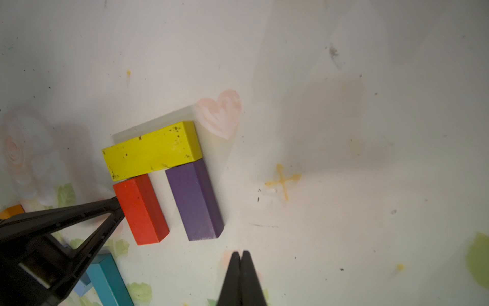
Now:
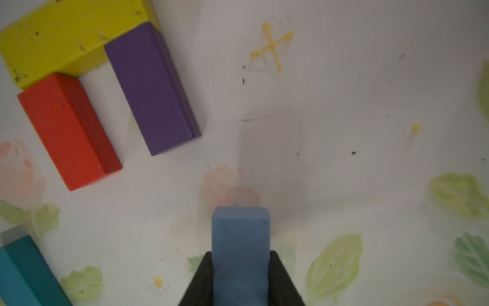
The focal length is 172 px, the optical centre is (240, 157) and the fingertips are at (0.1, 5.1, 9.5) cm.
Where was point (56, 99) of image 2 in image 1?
[134, 193]
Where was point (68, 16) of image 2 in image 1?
[145, 149]
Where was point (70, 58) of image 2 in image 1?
[144, 172]
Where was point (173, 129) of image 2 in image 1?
[203, 226]
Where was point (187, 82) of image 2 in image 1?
[217, 190]
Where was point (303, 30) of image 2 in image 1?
[309, 175]
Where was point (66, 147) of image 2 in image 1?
[138, 221]
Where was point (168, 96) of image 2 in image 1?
[203, 208]
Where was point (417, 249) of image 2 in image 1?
out of view
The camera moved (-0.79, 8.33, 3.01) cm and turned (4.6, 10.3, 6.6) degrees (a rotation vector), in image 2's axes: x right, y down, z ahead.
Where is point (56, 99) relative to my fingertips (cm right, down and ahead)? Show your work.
Match in image 1: (134, 193)
Lens distortion: small
With the camera's turn undone = (134, 193) rotated by (-4.6, -10.3, -6.6) degrees = (89, 230)
Parallax in y = 230 - 99 = 131 px
Pixels from centre = 230 - 157 = 73 px
Depth = (focal length × move down - pixels from centre × move ahead) / parallax = (172 × 8.33 - 73 × 3.01) / 131 = (1432.76 - 219.73) / 131 = 1213.03 / 131 = 9.3 cm
Right of the camera ≈ -10.1 cm
Down from the camera ≈ -2.9 cm
From the fingertips = (right, down, depth) - fingertips = (-10.1, -2.9, 9.3) - (0.1, 5.1, 9.5) = (-10.2, -8.0, -0.2) cm
Would the fingertips close on that exact spot? no
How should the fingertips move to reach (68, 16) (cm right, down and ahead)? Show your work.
Match in image 1: (145, 149)
Lens distortion: small
With the camera's turn undone = (145, 149) rotated by (-4.6, -10.3, -6.6) degrees = (100, 177)
Parallax in y = 177 - 16 = 161 px
Pixels from centre = 177 - 157 = 20 px
Depth = (focal length × move down - pixels from centre × move ahead) / parallax = (172 × 8.33 - 20 × 3.01) / 161 = (1432.76 - 60.2) / 161 = 1372.56 / 161 = 8.5 cm
Right of the camera ≈ -8.5 cm
Down from the camera ≈ -6.6 cm
From the fingertips = (right, down, depth) - fingertips = (-8.5, -6.6, 8.5) - (0.1, 5.1, 9.5) = (-8.6, -11.7, -1.0) cm
Would the fingertips close on that exact spot? no
